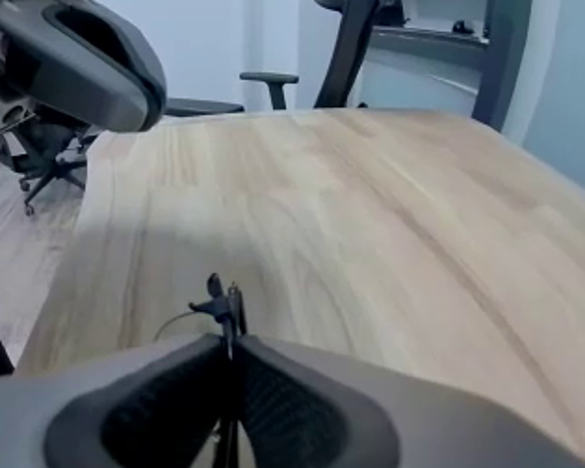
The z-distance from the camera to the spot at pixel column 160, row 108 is 4.5 inches.
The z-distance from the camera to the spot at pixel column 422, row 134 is 18.7 inches.
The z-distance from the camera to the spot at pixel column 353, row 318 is 7.1 inches.
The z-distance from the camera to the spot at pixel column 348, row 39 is 19.2 inches.
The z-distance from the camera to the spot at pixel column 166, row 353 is 3.7 inches.
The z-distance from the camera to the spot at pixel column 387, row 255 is 8.9 inches.
